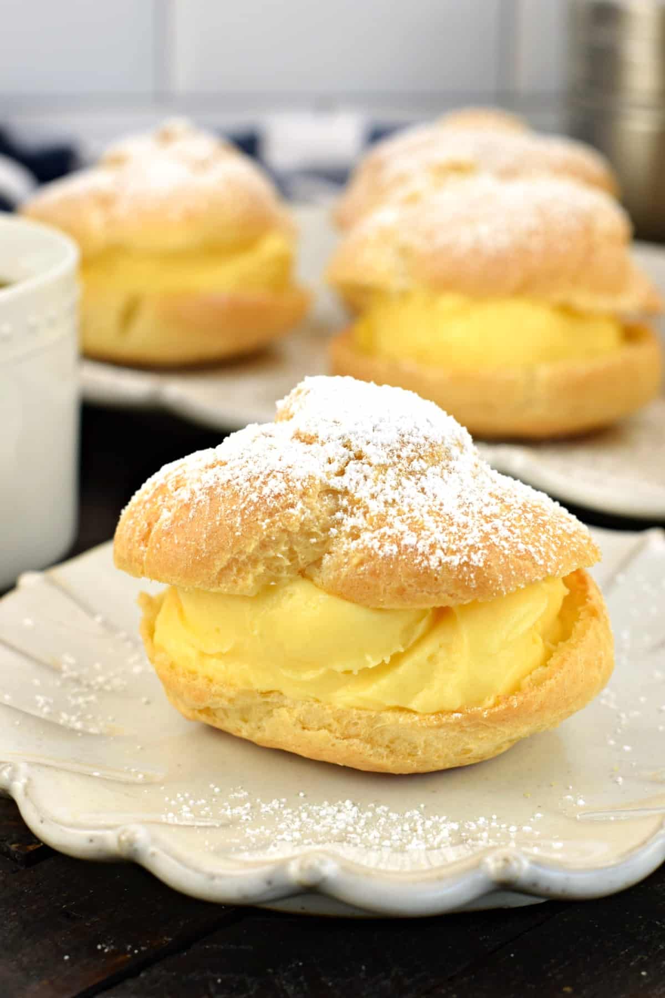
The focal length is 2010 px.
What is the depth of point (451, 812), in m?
0.36
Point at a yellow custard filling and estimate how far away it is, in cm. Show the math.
Location: (363, 643)
Edge pixels: (153, 638), (551, 650)
Apparent size = sqrt((551 - 153)^2 + (650 - 638)^2) = 398 px
Physical size: about 7.3 cm
Distance from the camera = focal length * physical size / apparent size = 2010 * 7.3 / 398 = 36.9 cm
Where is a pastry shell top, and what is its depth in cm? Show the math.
Location: (350, 508)
Edge pixels: (131, 500), (585, 528)
Apparent size = sqrt((585 - 131)^2 + (528 - 500)^2) = 455 px
Physical size: about 8.4 cm
Distance from the camera = focal length * physical size / apparent size = 2010 * 8.4 / 455 = 37.1 cm
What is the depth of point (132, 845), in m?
0.34
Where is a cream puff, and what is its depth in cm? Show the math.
Location: (366, 588)
Edge pixels: (118, 524), (609, 648)
Apparent size = sqrt((609 - 118)^2 + (648 - 524)^2) = 506 px
Physical size: about 9.3 cm
Distance from the camera = focal length * physical size / apparent size = 2010 * 9.3 / 506 = 36.9 cm
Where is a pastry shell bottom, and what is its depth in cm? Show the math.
Location: (401, 724)
Edge pixels: (185, 717), (608, 677)
Apparent size = sqrt((608 - 185)^2 + (717 - 677)^2) = 425 px
Physical size: about 7.8 cm
Distance from the camera = focal length * physical size / apparent size = 2010 * 7.8 / 425 = 36.9 cm
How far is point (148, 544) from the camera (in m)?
0.38
